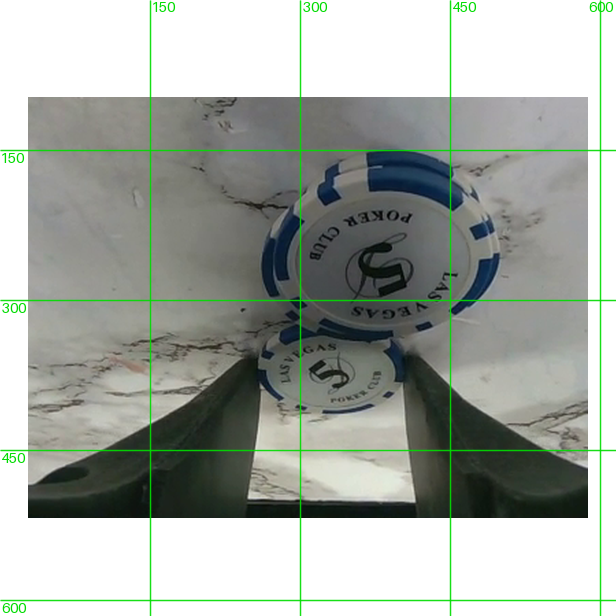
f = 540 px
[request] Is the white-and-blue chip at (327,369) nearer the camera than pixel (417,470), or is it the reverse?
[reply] Pixel (417,470).
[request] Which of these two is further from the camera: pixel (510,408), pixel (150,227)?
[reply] Pixel (510,408).
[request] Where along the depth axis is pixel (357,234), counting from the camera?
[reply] 9.3 centimetres.
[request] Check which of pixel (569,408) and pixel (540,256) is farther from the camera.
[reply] Pixel (569,408).
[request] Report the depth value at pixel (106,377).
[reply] 16.1 centimetres.
